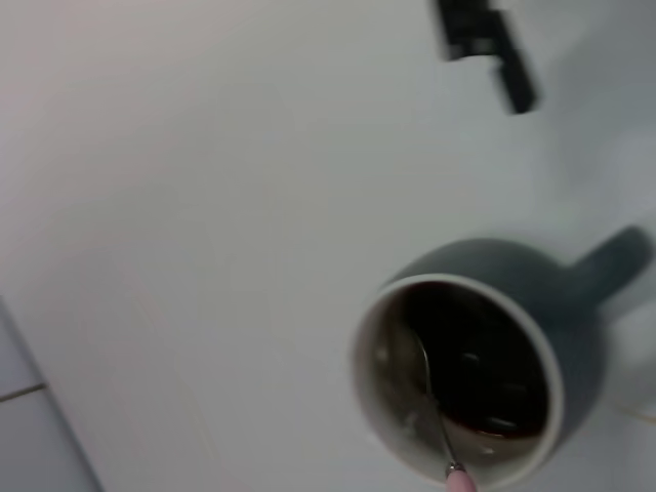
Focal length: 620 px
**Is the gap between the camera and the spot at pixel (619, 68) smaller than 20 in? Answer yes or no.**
Yes.

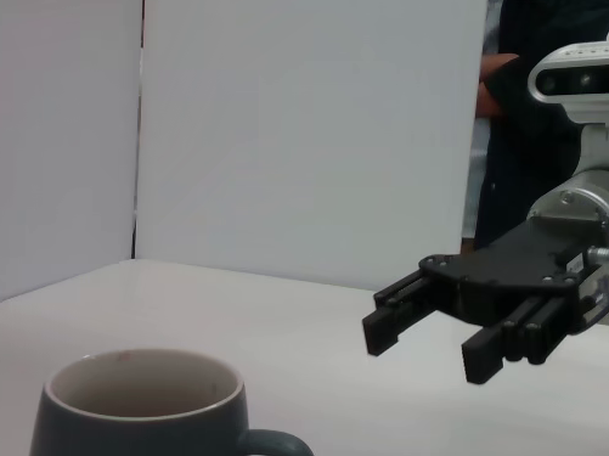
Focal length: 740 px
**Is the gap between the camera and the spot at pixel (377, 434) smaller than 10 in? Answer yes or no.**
No.

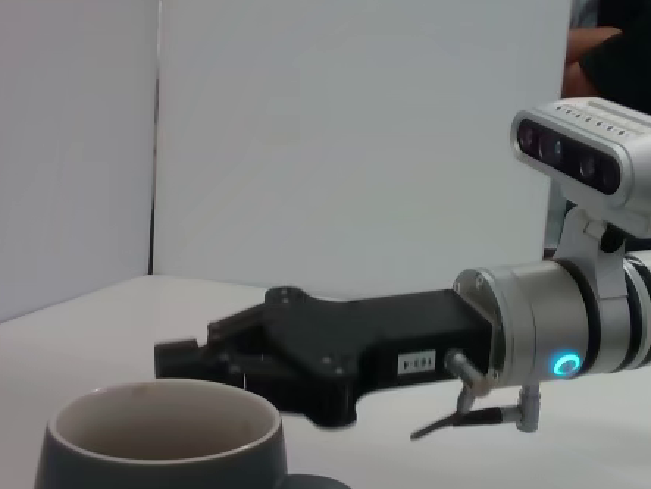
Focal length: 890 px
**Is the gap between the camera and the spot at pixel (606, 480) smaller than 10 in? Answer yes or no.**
No.

